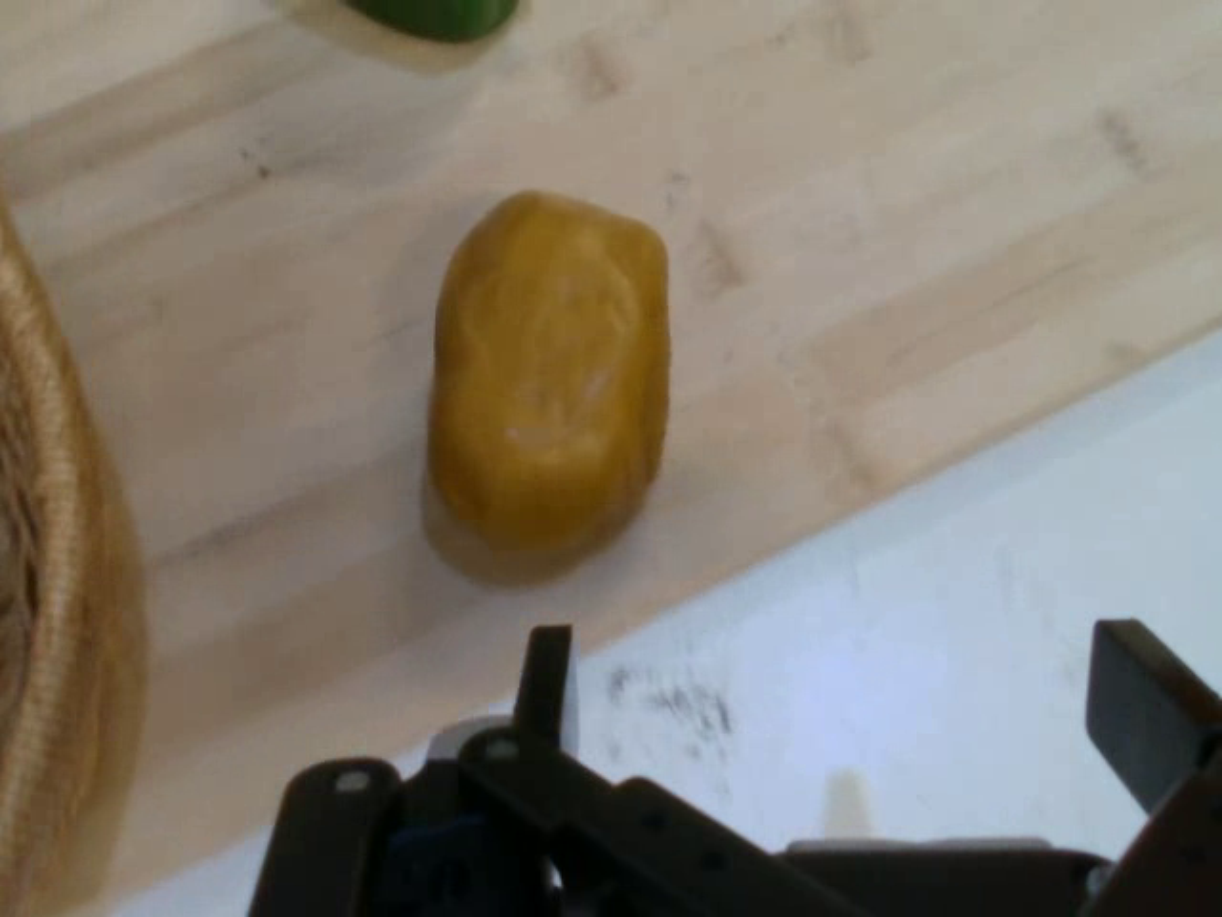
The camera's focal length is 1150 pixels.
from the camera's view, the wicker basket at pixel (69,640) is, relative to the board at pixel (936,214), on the left.
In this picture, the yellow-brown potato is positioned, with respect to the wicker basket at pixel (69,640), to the right.
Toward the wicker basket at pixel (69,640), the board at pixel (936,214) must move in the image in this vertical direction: down.
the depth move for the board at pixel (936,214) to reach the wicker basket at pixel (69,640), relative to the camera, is closer
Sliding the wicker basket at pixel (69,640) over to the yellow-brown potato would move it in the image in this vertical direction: up.
